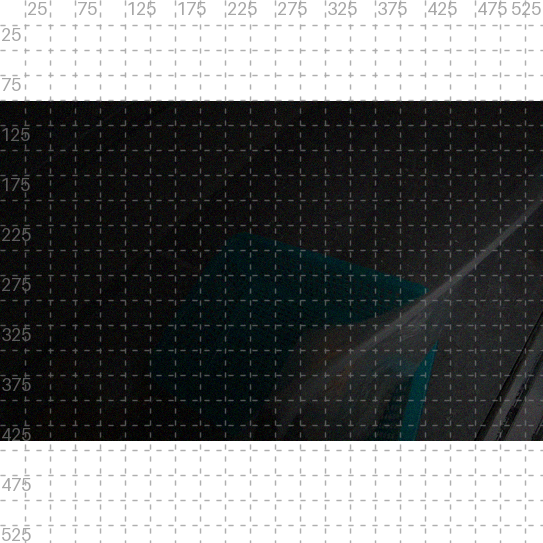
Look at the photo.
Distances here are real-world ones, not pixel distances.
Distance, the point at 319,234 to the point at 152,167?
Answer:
40.9 cm.
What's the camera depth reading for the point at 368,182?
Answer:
62.5 cm.
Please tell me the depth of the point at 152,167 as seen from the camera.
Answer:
64.3 cm.
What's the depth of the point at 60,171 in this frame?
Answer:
53.3 cm.
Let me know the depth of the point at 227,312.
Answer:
50.7 cm.
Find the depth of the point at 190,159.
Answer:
69.8 cm.
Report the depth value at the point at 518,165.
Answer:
55.0 cm.
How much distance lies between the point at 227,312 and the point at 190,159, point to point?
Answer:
40.2 cm.
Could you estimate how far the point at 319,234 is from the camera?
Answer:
58.4 cm.
